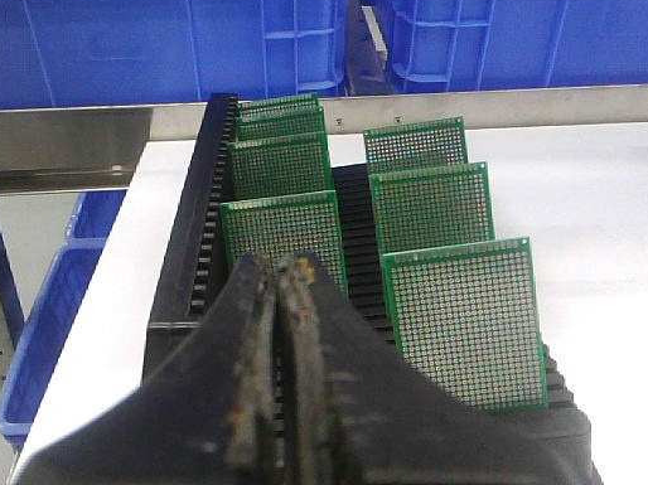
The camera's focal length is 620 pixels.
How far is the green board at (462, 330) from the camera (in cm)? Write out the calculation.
Actual size ≈ 6.0 cm
Edge pixels: (396, 339), (538, 321)
Size in pixels = √((538 − 396)² + (339 − 321)²) = 143 px
Depth = focal length × actual size ÷ size in pixels = 620 × 6.0 ÷ 143 = 26.0 cm
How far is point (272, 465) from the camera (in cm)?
7.5
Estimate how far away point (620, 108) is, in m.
0.595
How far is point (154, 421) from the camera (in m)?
0.064
